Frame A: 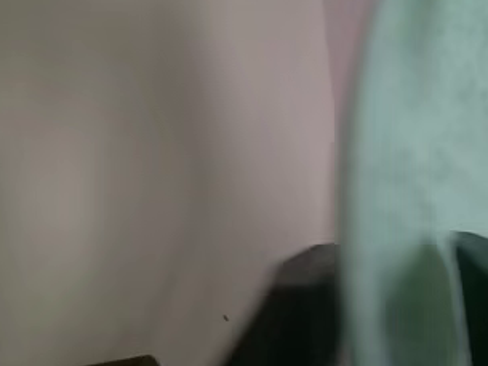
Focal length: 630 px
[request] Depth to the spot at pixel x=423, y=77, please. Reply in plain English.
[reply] It's 10.6 centimetres away.
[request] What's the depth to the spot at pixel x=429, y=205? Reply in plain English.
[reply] Estimated at 10.0 centimetres.
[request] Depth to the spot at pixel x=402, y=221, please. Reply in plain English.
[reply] It's roughly 9.3 centimetres from the lens.
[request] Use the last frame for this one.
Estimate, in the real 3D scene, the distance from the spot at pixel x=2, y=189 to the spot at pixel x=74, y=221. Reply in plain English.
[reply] Roughly 3.1 centimetres.
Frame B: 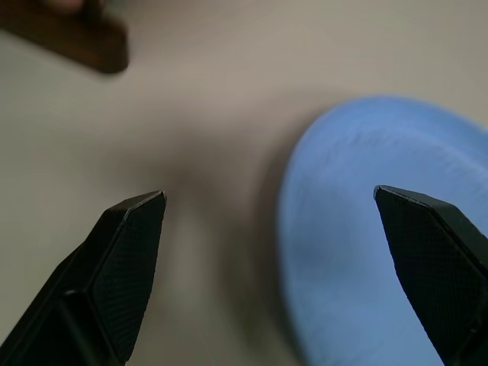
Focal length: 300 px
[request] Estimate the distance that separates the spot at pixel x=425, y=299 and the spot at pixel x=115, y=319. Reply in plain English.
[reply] It comes to 7.4 centimetres.
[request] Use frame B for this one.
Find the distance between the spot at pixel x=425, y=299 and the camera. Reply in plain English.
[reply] Close to 7.5 centimetres.
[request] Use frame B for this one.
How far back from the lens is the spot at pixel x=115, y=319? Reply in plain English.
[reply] Maybe 6.5 centimetres.
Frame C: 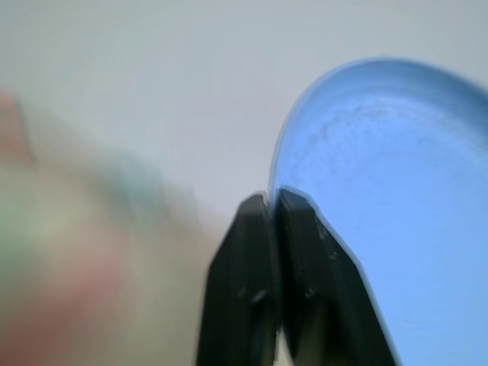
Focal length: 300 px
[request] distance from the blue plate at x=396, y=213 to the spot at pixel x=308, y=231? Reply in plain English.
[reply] Close to 8.0 centimetres.
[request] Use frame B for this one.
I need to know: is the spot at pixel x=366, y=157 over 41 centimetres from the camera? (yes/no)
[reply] no
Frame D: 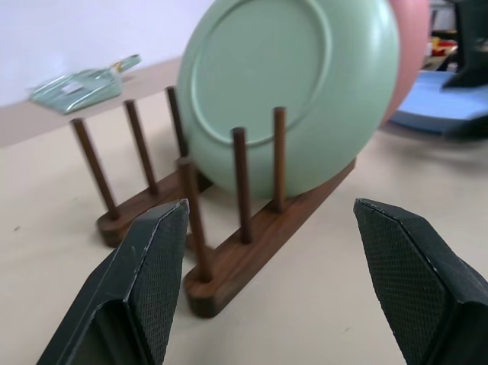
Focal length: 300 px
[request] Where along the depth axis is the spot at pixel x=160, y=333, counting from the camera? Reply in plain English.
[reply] I'd estimate 7.1 centimetres.
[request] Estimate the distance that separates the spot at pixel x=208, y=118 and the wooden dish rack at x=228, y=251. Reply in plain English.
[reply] The distance is about 10.7 centimetres.
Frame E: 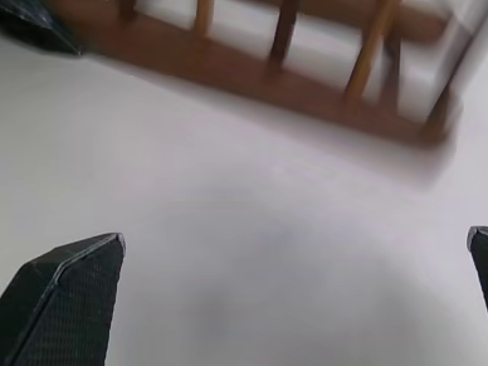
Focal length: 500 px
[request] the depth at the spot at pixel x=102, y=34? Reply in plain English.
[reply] I'd say 23.4 centimetres.
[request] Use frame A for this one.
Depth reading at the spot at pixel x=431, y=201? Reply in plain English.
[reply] Maybe 10.1 centimetres.
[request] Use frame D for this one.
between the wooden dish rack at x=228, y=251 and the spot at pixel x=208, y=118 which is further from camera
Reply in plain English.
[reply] The spot at pixel x=208, y=118, by depth.
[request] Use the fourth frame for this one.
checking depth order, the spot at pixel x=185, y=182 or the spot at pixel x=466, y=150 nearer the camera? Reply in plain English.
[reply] Looks like the spot at pixel x=185, y=182.
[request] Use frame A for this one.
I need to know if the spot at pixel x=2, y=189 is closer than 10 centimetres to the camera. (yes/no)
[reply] no
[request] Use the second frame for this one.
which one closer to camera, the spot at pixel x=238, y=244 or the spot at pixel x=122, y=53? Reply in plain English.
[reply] The spot at pixel x=238, y=244 is the nearer one.
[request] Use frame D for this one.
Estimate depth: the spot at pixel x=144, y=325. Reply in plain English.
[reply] Roughly 6.3 centimetres.
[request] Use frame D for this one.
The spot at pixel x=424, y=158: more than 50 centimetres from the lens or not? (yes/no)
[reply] no
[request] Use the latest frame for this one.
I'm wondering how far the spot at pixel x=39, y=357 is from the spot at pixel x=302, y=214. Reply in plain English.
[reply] About 13.5 centimetres apart.
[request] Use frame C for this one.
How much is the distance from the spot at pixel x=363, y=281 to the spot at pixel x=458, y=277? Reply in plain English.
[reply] roughly 9.1 centimetres
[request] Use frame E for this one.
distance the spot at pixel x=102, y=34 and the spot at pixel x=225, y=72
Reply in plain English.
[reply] My estimate is 6.0 centimetres.
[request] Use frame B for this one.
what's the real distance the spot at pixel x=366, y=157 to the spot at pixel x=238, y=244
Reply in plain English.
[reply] Straight line: 9.5 centimetres.
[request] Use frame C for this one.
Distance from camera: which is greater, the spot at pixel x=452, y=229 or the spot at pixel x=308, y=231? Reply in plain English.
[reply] The spot at pixel x=452, y=229 sits farther back.
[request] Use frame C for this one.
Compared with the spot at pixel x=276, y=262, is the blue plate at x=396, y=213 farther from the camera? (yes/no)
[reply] yes
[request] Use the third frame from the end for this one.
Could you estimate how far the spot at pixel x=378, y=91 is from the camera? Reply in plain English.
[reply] 15.4 centimetres from the camera.
